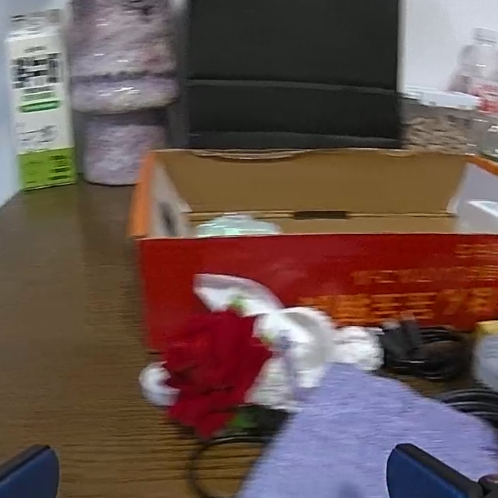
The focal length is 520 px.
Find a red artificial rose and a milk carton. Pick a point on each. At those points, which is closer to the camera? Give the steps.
Red artificial rose: at (214, 362), depth ≈ 22.7 cm
Milk carton: at (37, 59), depth ≈ 55.7 cm
Comparison: 22.7 < 55.7
Closer: red artificial rose
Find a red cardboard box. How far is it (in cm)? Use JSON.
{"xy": [367, 246], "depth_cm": 27.4}
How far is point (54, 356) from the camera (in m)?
0.304
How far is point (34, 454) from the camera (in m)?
0.131
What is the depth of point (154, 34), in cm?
53.9
